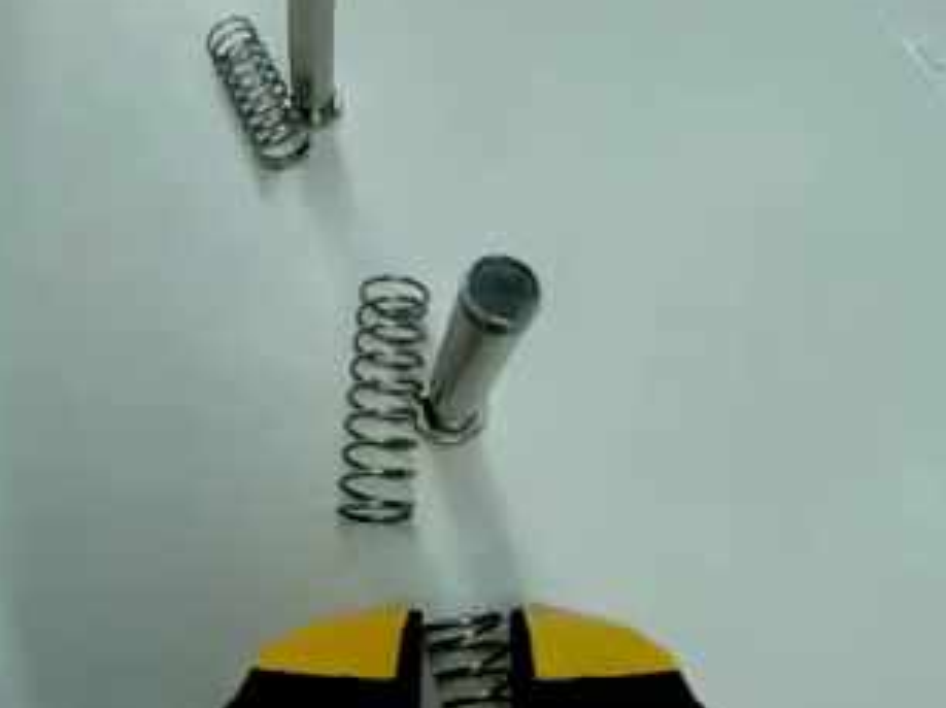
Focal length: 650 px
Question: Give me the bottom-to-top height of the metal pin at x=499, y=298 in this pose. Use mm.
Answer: 59 mm.

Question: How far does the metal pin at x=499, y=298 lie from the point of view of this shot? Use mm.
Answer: 91 mm.

